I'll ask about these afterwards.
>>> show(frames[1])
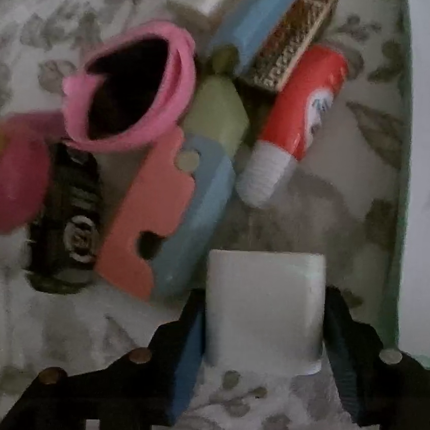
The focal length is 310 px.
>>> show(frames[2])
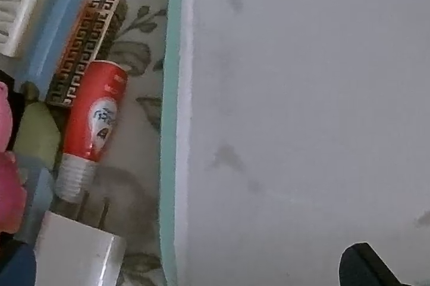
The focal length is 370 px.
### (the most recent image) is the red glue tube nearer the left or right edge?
left

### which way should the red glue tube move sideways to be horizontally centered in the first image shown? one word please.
left

